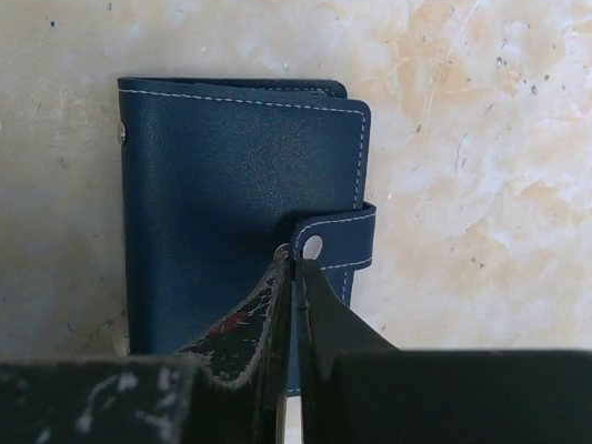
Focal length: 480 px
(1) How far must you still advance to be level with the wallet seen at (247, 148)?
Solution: 0.028 metres
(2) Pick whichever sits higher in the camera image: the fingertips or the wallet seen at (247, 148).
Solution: the wallet seen at (247, 148)
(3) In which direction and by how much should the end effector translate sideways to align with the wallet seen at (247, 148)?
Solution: 0.015 metres to the left
